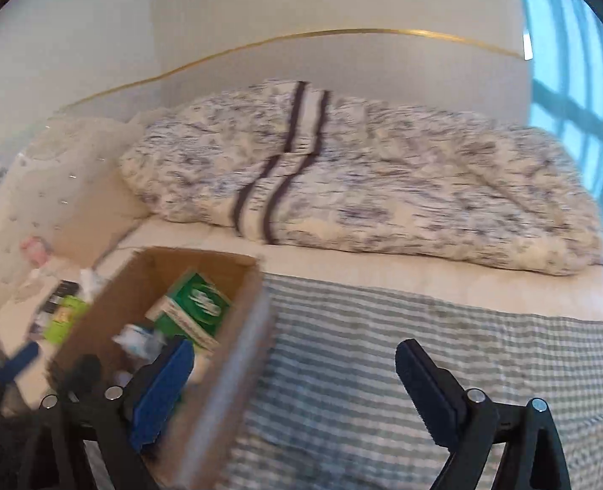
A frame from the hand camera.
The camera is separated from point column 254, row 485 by 20.1 cm.
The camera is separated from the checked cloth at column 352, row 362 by 33.7 cm.
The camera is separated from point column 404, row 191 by 56.6 cm.
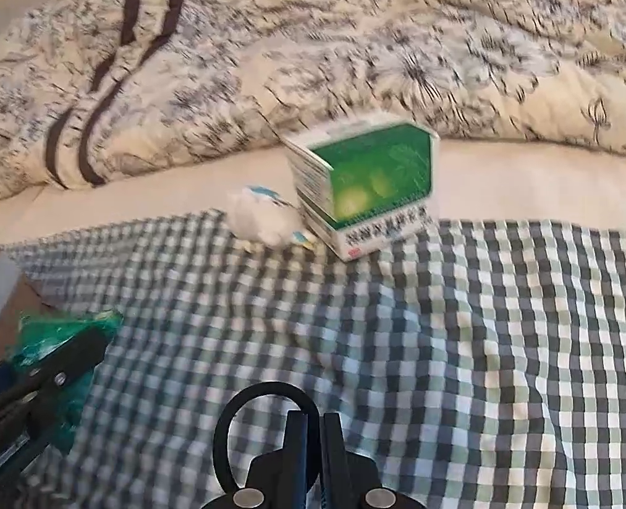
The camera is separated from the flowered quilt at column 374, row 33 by 40.9 cm.
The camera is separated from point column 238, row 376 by 24.8 cm.
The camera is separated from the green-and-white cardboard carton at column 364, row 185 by 24.8 cm.
